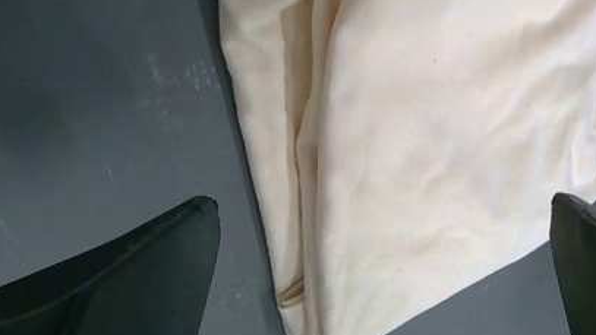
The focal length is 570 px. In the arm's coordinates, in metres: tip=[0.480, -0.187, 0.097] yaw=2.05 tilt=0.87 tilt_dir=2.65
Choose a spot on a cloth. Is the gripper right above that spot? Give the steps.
Cloth: pixel (444, 10)
Spot straight below the gripper: (238, 131)
Error right in the picture ≈ 0.071 m
Error up in the picture ≈ 0.035 m
Picture right, in the arm's axes = (cos(yaw), sin(yaw)) = (cos(2.05), sin(2.05)) = (-0.461, 0.887)
Picture up, in the arm's axes = (-sin(yaw), cos(yaw)) = (-0.887, -0.461)
Move = error right × picture right + error up × picture up = 0.071 × (-0.461, 0.887) + 0.035 × (-0.887, -0.461) = (-0.064, 0.047) m
New position = tip + move = (0.480, -0.187) + (-0.064, 0.047) = (0.416, -0.140) m
Distance to move = √((-0.064)² + 0.047²) = 0.079 m
Lined up (within 0.02 m)? 0.079 ≥ 0.02, so no
